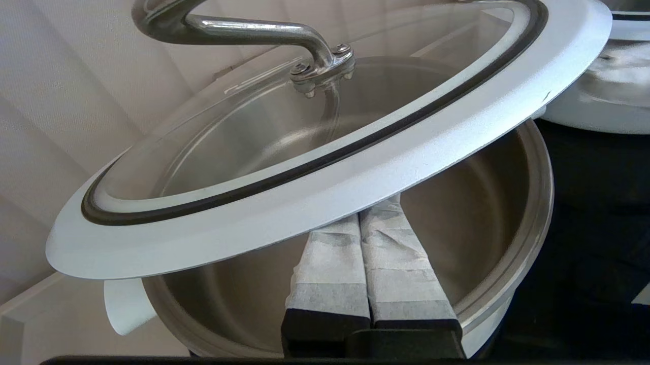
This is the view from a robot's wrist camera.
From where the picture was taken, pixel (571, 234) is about 0.30 m away.
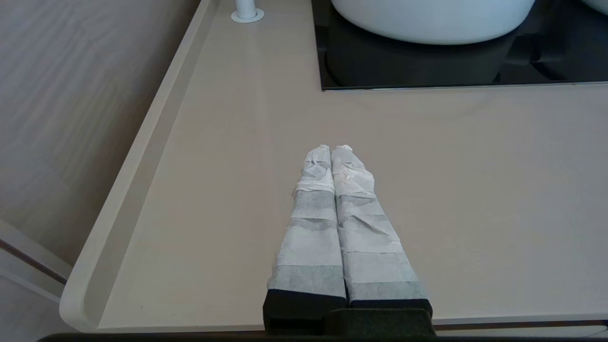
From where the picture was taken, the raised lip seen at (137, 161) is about 0.29 m away.
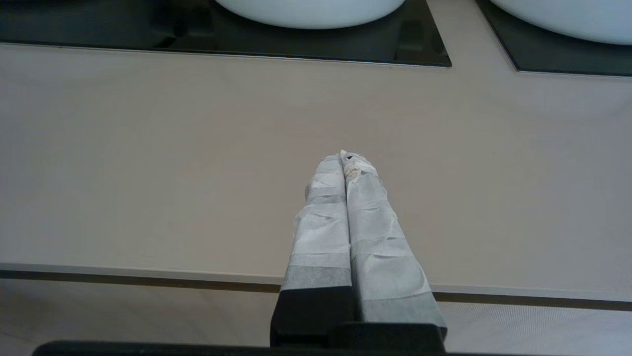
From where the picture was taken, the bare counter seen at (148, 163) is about 0.27 m away.
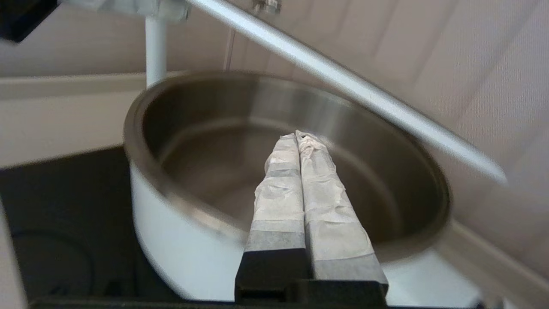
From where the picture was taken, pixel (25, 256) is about 0.23 m away.
